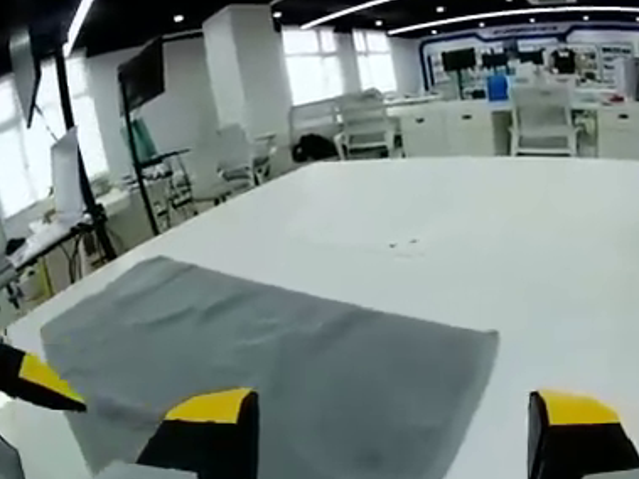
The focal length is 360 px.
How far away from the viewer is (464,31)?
212.79 inches

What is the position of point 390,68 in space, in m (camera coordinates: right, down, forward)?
(1.228, -3.215, 6.066)

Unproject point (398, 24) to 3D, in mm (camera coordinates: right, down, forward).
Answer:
(1348, -4102, 5803)

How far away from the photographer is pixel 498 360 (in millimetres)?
270

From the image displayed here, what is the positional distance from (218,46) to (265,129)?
138.3 centimetres

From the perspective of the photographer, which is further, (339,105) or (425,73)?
(425,73)

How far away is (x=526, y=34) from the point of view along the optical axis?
4.832 meters

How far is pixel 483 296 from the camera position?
0.361 meters

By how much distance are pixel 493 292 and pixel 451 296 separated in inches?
1.90

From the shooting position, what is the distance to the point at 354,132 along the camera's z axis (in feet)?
9.832

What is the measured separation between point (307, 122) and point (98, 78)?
3.470 meters

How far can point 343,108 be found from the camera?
298.4 cm

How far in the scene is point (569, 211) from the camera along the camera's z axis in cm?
48.6

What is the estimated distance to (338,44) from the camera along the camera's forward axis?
6054 millimetres

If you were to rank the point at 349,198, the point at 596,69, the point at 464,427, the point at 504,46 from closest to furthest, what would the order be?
the point at 464,427 < the point at 349,198 < the point at 596,69 < the point at 504,46

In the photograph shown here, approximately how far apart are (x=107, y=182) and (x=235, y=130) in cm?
147.4

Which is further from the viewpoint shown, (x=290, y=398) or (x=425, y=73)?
(x=425, y=73)

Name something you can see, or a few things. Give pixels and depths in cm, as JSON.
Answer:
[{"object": "distant wall screens", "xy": [562, 56], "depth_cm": 419.0}, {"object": "table", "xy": [533, 231], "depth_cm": 45.7}]
